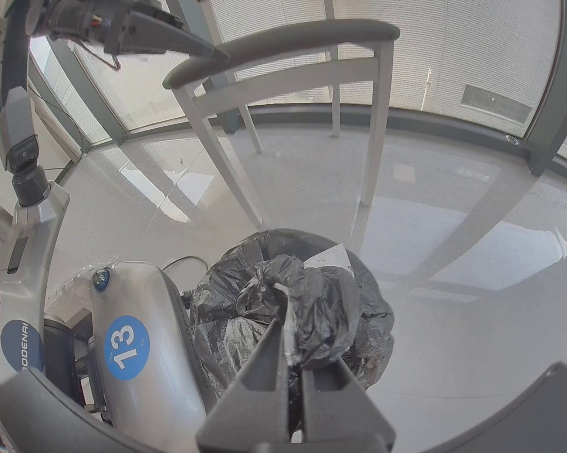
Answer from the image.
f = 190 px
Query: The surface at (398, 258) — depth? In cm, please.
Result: 43.0 cm.
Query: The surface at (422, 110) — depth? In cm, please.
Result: 61.1 cm.
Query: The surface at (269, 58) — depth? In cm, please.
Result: 20.3 cm.
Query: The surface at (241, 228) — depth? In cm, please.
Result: 59.1 cm.
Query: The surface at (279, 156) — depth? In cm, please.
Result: 72.9 cm.
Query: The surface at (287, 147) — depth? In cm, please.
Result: 75.0 cm.
